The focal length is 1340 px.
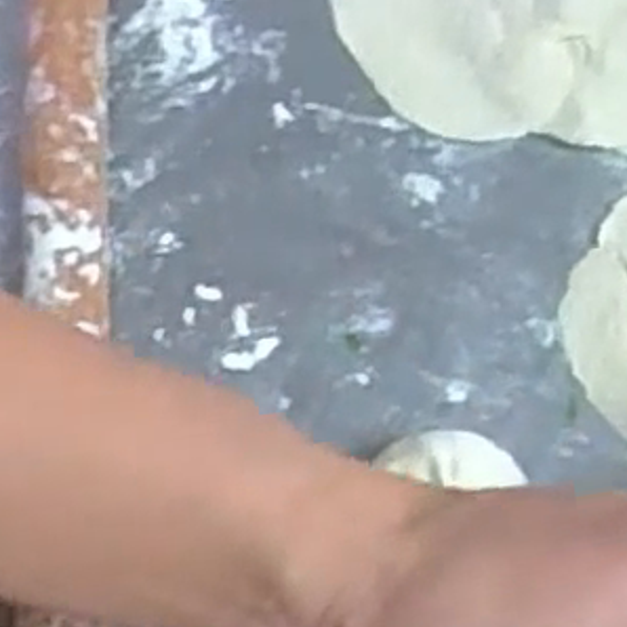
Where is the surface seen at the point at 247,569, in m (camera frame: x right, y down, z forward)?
(-0.013, 0.048, 0.260)

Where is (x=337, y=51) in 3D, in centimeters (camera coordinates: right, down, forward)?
(1.0, -11.1, 55.9)

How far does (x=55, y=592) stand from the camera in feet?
0.921

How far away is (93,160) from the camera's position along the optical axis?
1.717 ft

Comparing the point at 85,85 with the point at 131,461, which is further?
the point at 85,85

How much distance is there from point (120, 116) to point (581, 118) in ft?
0.624

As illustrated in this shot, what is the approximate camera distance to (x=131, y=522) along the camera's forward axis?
0.263 meters

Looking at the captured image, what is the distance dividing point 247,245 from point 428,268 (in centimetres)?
7.4

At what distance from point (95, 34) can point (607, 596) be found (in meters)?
0.362

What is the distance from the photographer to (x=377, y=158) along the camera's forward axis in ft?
1.799

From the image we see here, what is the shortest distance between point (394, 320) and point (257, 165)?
8.6 centimetres

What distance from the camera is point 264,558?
0.258 m

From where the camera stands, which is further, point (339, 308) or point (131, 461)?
point (339, 308)

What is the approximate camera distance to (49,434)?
0.258m

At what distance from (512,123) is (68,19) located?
18.5cm

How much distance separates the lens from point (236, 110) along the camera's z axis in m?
0.558

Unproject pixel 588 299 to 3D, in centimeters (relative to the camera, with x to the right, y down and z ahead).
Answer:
(10.7, -0.6, 52.6)

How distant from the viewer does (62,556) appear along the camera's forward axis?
27.2cm

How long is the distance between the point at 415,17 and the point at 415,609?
1.166ft

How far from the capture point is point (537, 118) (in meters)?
0.541
